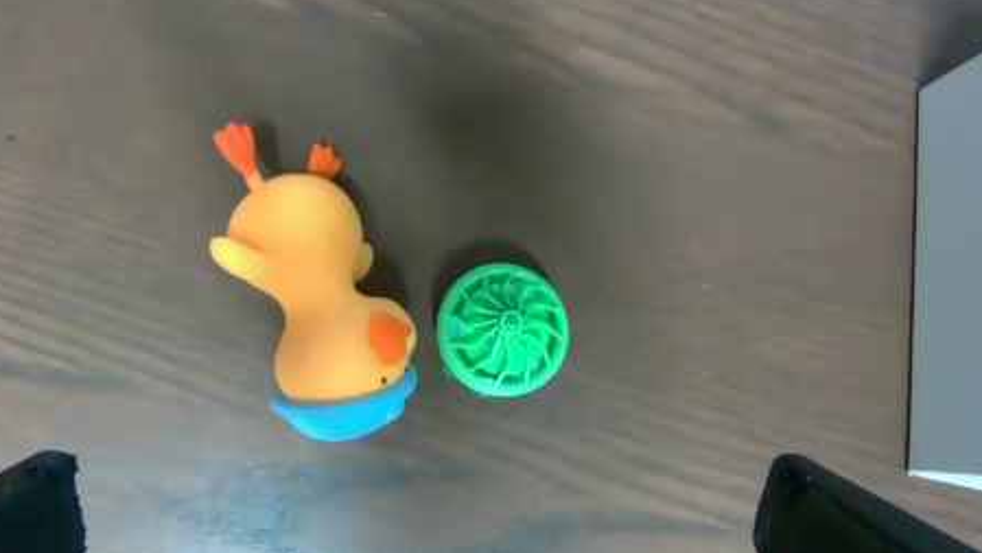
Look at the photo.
1. For a 7cm opening, is the green ball at (504, 328) narrow enough?
Options: Yes | No
Yes
2. Depth reading at the green ball at (504, 328)?
Options: 27cm | 48cm | 86cm | 153cm
27cm
3. what depth is the yellow rubber duck at (320, 311) at
Options: 25cm | 8cm | 11cm | 17cm
25cm
